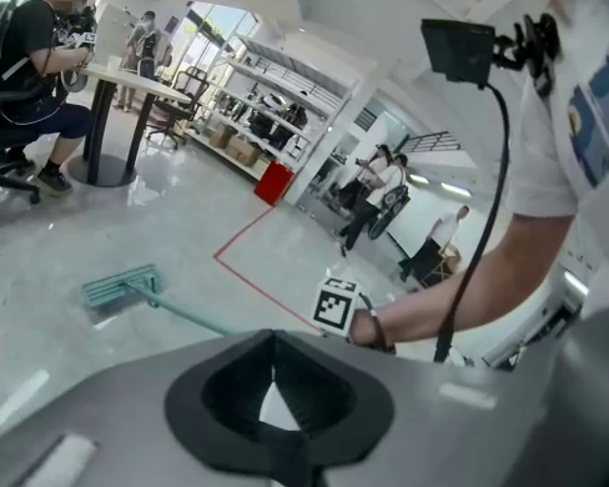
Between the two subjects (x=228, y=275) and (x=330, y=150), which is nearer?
(x=228, y=275)

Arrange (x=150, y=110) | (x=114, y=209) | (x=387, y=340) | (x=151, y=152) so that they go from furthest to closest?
(x=151, y=152), (x=150, y=110), (x=114, y=209), (x=387, y=340)

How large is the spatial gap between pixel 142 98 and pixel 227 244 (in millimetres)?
3381

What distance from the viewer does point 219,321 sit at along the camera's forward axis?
30.31 inches

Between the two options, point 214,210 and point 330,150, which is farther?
point 330,150

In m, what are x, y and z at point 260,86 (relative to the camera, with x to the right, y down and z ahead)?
(-0.580, -2.414, 2.343)

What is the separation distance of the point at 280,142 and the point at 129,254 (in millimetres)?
2304

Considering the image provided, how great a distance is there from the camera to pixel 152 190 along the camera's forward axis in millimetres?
1059

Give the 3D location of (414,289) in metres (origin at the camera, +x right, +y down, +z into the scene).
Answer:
(2.029, 0.813, 3.259)

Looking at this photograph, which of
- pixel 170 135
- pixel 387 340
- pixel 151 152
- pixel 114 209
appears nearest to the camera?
pixel 387 340

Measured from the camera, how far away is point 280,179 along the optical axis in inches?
77.93

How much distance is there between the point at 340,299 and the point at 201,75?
10.209ft

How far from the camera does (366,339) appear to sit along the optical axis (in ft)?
0.882

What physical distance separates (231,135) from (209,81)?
808 millimetres

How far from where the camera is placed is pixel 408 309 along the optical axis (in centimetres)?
26.6

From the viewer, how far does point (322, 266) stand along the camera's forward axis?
186.2 centimetres

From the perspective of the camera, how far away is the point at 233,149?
2047 mm

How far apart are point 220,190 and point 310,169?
128.9 cm

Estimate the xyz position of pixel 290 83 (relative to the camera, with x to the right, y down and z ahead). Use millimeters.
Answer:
(-125, -2513, 2438)

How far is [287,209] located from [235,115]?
5.188 feet

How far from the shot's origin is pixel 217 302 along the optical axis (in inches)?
32.93

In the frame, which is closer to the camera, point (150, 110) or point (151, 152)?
point (150, 110)

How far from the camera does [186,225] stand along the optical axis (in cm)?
106.3
